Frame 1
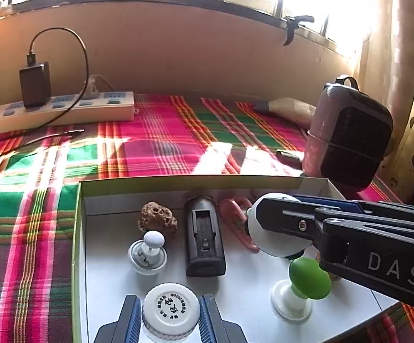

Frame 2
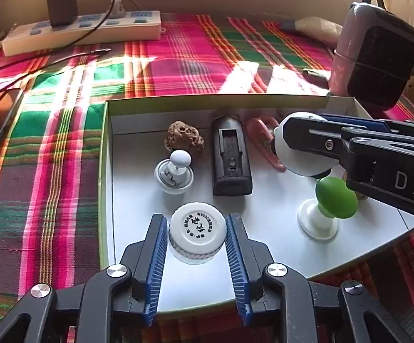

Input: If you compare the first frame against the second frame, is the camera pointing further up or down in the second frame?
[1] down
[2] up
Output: 1
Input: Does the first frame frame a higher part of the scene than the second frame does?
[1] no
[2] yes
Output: 2
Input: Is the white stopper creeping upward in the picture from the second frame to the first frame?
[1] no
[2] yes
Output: 1
